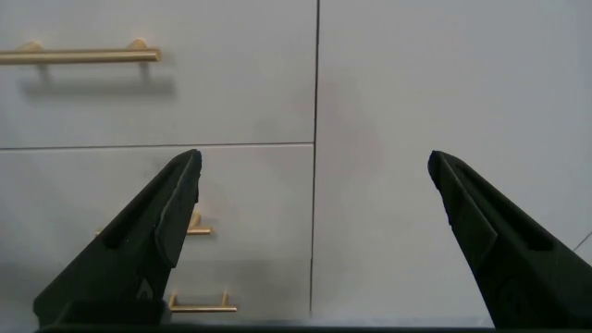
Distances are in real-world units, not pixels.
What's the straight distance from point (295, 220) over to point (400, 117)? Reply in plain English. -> 19.9 centimeters or so.
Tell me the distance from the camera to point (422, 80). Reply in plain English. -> 28.7 centimeters.
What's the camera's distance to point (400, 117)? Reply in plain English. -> The depth is 31.6 centimeters.
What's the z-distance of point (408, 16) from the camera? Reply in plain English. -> Its depth is about 24.8 centimeters.
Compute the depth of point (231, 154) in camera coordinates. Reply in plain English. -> Looks like 33.9 centimeters.
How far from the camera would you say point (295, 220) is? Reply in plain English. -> That's 42.5 centimeters.
